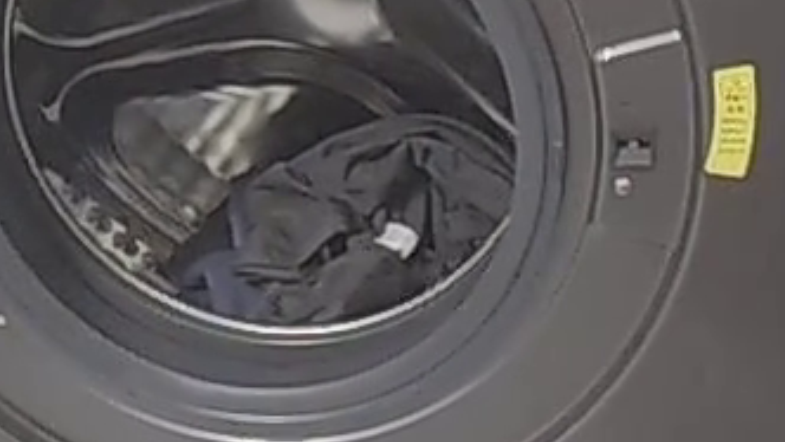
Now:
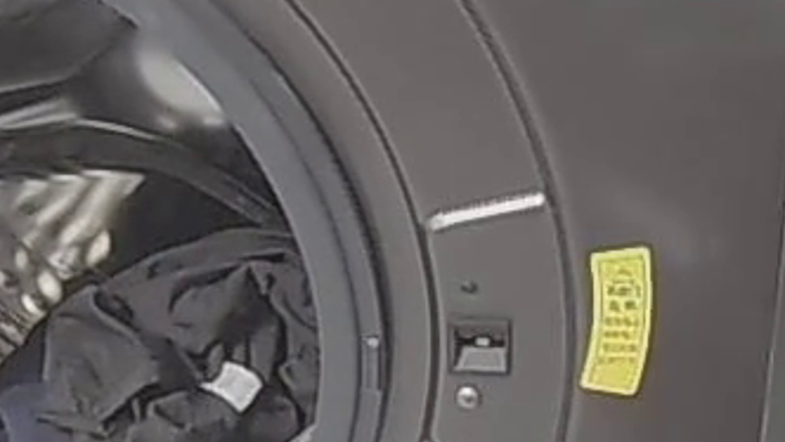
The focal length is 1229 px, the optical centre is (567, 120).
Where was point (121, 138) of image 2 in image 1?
[285, 54]
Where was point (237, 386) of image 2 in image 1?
[400, 239]
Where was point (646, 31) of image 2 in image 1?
out of view
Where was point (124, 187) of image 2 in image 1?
[275, 100]
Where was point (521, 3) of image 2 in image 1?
out of view
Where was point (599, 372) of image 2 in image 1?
[718, 160]
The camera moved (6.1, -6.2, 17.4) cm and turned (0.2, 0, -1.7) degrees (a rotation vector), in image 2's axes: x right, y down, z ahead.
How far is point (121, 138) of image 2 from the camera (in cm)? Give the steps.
Match in image 1: (285, 54)
Lens distortion: too large to triangulate
Depth ≈ 71.4 cm
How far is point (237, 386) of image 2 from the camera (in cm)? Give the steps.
Match in image 1: (400, 239)
Lens distortion: too large to triangulate
Depth ≈ 61.9 cm
